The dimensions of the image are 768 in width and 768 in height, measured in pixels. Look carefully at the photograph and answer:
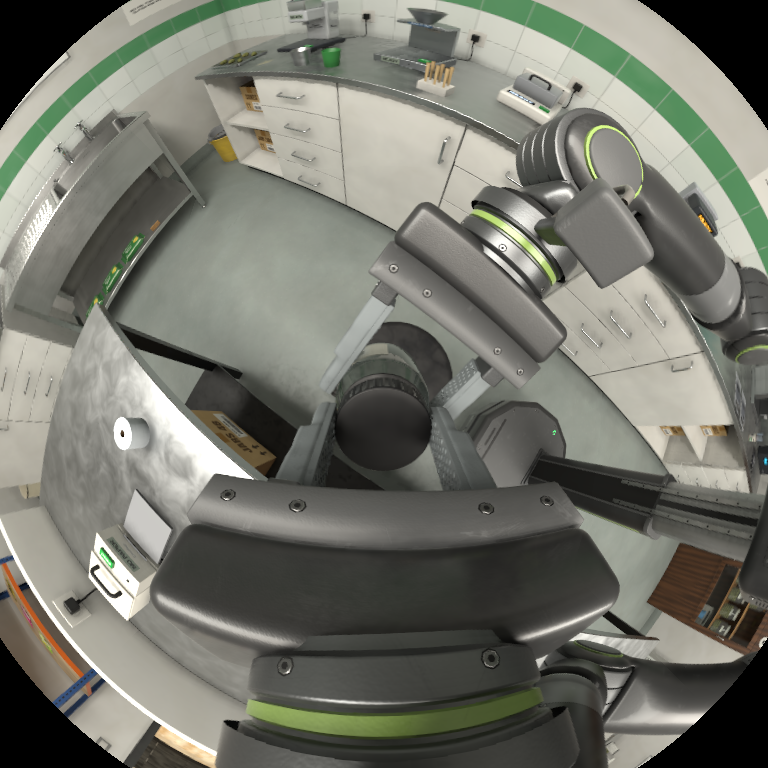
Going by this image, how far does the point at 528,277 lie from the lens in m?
0.114

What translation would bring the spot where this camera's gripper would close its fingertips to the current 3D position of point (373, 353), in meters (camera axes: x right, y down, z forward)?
(-0.007, -0.042, 0.024)

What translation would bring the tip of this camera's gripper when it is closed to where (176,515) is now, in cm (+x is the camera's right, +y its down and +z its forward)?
(-37.0, 21.4, 19.7)

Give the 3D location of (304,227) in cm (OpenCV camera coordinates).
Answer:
(-45.9, -90.3, 138.3)

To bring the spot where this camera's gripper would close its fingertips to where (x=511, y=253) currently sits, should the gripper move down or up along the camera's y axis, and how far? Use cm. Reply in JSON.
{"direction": "up", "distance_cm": 8.2}

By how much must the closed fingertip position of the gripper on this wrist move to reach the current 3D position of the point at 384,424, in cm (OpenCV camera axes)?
(0.1, 0.1, -1.4)

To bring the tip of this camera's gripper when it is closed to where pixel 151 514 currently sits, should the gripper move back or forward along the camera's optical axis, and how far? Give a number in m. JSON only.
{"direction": "forward", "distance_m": 0.181}

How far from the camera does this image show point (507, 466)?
104.1 cm

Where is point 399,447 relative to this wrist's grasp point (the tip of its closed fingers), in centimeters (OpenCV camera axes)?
(0.9, 1.5, -0.9)

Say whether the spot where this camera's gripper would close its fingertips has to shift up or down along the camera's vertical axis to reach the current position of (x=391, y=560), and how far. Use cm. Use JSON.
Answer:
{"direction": "down", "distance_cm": 1.7}

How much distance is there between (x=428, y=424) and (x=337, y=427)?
0.050 m

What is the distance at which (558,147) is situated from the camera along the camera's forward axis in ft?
0.259

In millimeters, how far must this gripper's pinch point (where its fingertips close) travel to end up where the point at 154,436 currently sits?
467

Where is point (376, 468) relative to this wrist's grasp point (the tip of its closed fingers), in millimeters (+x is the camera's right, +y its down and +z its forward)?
(-4, 29, -4)

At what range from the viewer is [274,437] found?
99.4 cm

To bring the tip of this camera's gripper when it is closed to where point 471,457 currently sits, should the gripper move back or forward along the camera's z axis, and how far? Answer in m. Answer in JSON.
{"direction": "back", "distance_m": 0.051}

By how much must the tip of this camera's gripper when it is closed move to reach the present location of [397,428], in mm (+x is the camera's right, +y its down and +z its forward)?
(8, 3, -13)

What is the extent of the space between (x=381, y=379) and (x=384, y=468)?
0.173 feet

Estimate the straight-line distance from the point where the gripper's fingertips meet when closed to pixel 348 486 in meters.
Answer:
0.915

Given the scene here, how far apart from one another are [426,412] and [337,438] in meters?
0.051
